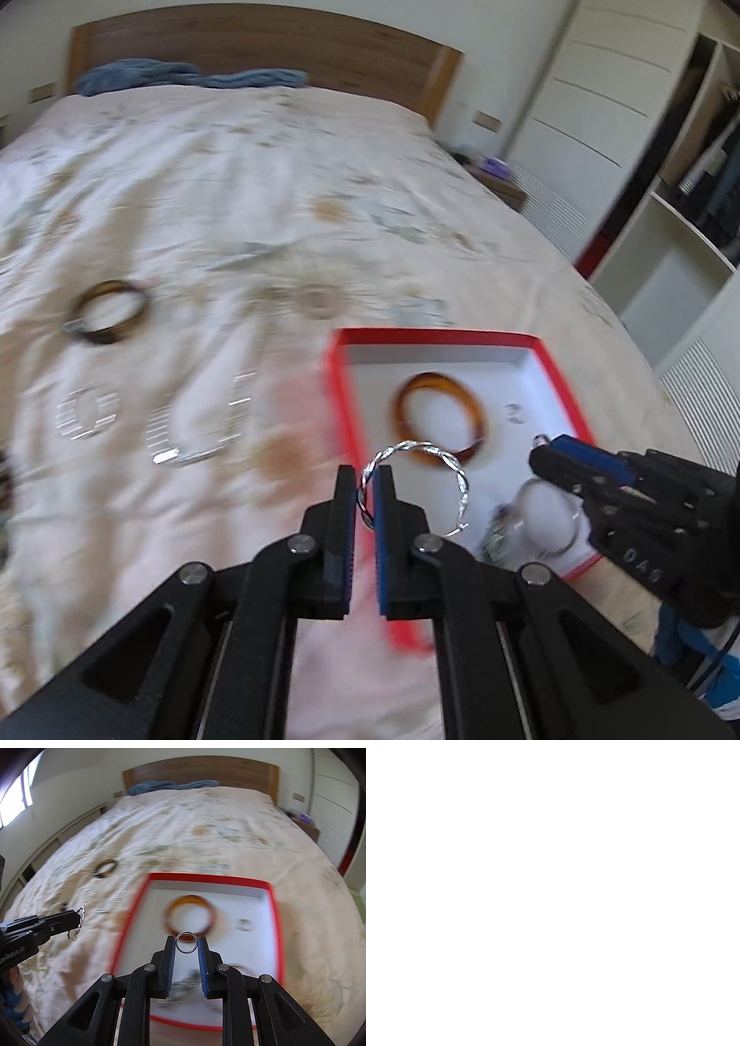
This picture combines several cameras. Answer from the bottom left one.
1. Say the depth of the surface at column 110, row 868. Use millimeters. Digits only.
328
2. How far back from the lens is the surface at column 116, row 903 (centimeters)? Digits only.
24.9
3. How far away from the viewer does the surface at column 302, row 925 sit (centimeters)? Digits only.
17.7
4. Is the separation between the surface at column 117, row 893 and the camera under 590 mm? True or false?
true
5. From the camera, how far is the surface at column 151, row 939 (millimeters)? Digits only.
200
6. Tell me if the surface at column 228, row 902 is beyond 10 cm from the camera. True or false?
true
